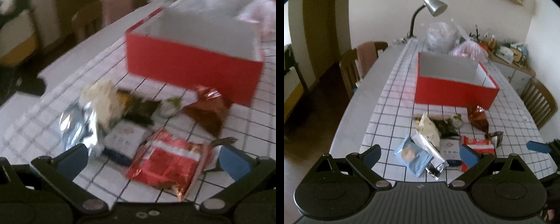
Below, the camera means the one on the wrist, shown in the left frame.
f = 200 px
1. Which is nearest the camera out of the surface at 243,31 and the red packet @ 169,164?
The red packet @ 169,164, by the look of it.
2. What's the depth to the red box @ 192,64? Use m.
Approximately 0.366 m.
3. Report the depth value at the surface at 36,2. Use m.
I'd say 1.750 m.
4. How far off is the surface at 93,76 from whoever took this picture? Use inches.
Approximately 18.4 in.
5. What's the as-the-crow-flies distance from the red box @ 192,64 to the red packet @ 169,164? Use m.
Close to 0.198 m.
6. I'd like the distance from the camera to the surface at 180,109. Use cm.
I'd say 38.0 cm.
